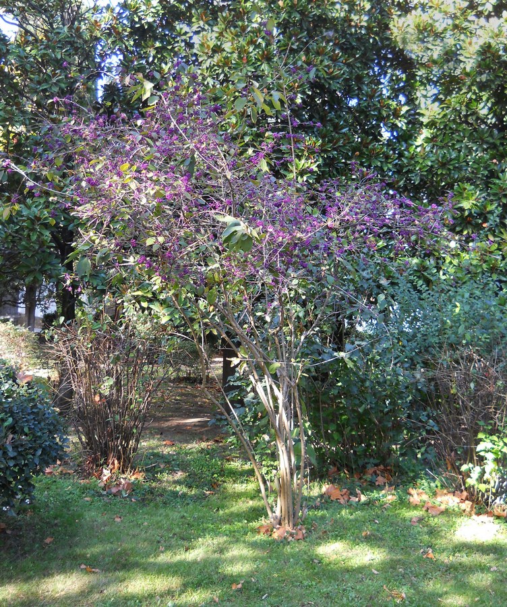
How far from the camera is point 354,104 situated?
23.3ft

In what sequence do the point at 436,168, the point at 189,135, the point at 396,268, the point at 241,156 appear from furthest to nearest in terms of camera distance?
the point at 436,168, the point at 396,268, the point at 241,156, the point at 189,135

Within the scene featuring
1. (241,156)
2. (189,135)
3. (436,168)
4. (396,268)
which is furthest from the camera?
(436,168)

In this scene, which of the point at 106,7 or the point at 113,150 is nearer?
the point at 113,150

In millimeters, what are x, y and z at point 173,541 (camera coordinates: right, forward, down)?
(-569, 3953, 1696)

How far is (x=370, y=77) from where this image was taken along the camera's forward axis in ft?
23.2

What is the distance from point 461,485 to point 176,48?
6.24 meters

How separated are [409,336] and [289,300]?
1.53 meters

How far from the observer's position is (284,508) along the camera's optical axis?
160 inches

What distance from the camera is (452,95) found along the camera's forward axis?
7062 mm

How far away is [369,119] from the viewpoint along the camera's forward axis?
23.4 ft

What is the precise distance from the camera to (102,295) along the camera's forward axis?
656 centimetres

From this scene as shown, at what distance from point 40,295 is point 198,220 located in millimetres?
11382

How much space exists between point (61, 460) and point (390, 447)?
2.88m

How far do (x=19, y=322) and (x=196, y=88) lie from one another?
15278 millimetres

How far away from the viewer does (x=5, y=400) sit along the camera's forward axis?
3.70m

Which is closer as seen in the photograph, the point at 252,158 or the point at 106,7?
the point at 252,158

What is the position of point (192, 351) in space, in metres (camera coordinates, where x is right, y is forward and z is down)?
(-0.85, 7.70, 0.67)

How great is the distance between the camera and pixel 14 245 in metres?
6.84

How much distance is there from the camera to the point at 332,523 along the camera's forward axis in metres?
4.22

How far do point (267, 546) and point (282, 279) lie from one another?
1858 millimetres

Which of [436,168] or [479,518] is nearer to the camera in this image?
[479,518]

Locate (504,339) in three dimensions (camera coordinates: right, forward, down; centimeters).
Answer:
(204, 452, 29)
